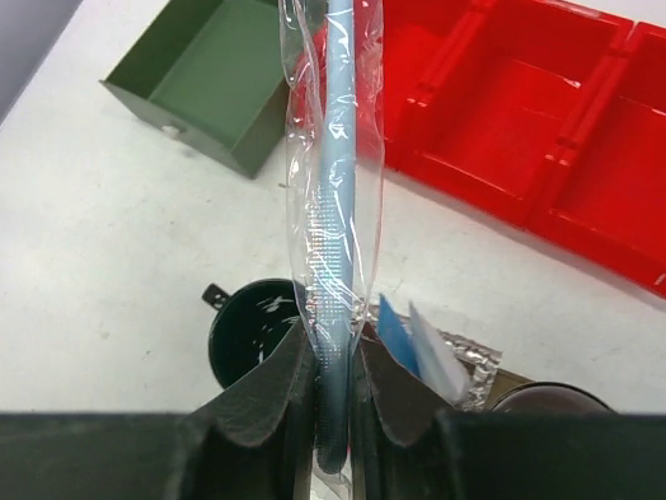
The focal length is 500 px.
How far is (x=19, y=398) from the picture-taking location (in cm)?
49.6

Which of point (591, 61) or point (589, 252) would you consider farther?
point (591, 61)

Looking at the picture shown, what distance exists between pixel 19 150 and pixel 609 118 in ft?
2.128

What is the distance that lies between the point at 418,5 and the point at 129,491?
54.3cm

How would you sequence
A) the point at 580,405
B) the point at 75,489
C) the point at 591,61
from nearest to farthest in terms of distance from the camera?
the point at 75,489 → the point at 580,405 → the point at 591,61

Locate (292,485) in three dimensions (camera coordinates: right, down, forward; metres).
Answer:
(-0.006, 0.037, 0.077)

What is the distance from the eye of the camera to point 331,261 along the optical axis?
0.390 ft

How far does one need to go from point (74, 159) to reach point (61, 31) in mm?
225

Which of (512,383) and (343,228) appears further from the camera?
(512,383)

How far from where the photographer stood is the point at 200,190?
1.734ft

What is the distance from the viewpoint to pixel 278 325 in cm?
42.0

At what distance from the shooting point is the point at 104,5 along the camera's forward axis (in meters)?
0.664

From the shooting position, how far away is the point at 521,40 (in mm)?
458

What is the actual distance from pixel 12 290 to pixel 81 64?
294 mm

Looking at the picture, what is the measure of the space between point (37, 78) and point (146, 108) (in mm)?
240

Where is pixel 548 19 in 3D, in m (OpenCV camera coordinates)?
(0.183, -0.195, 0.424)

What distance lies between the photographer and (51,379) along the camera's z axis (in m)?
0.494

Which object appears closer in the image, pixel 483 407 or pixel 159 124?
pixel 483 407

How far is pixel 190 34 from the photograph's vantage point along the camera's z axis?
59.2 centimetres

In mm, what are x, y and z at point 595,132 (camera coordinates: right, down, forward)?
(234, -104, 442)

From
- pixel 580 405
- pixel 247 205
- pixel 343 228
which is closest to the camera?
pixel 343 228

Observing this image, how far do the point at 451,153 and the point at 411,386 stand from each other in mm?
408

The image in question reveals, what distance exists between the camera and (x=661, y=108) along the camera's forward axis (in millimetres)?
435
